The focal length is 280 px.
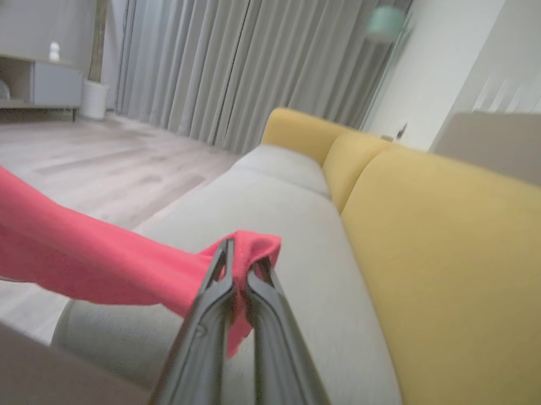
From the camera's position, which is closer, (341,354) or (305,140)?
(341,354)

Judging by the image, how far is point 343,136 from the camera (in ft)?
7.178

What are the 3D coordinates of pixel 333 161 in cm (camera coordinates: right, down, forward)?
(42.8, -27.7, 200.1)

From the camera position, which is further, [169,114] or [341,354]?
[169,114]

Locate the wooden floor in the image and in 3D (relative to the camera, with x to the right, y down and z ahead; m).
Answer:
(101, 163), at (-1.121, -0.265, 1.745)

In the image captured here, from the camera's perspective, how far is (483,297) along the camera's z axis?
0.414 meters

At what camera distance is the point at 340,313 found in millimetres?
519

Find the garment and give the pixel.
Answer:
(16,225)

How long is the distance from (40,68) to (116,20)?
1.583m

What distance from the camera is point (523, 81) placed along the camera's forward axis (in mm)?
1335

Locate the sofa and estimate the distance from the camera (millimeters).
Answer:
[293,225], 830 millimeters

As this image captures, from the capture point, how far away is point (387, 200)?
0.897 metres

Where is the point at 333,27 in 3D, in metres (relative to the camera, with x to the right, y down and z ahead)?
(0.631, -1.784, 3.044)

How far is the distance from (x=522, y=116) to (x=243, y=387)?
3.754ft

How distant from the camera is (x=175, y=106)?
11.046 ft

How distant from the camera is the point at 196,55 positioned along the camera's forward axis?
319.4cm

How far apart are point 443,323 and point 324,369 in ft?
0.700

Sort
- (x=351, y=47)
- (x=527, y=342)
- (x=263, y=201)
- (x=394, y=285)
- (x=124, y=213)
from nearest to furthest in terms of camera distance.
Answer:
1. (x=527, y=342)
2. (x=394, y=285)
3. (x=263, y=201)
4. (x=124, y=213)
5. (x=351, y=47)

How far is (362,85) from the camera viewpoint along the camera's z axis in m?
3.179

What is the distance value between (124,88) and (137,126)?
67.0cm
